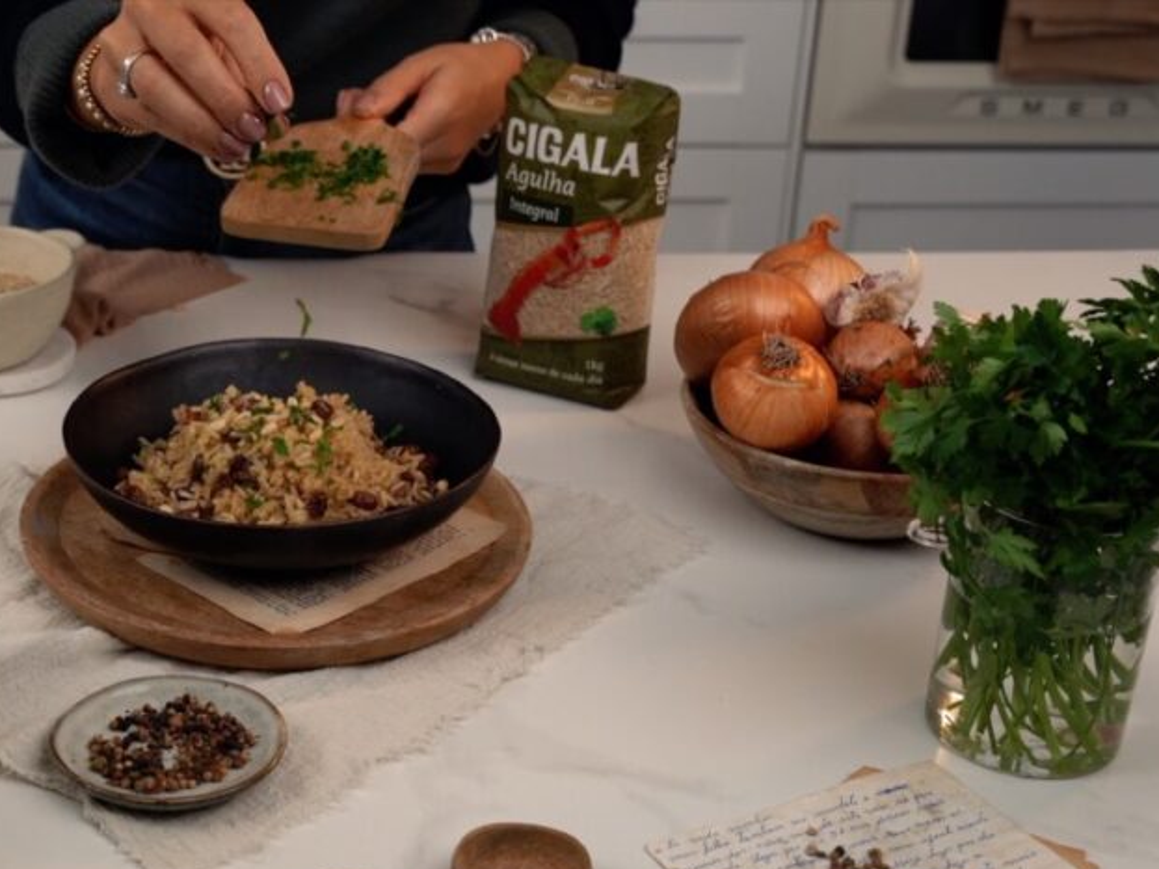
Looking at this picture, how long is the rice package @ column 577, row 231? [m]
Looks like 0.21m.
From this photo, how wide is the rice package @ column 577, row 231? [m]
That'd be about 0.10m.
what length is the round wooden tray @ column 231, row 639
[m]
around 0.26m
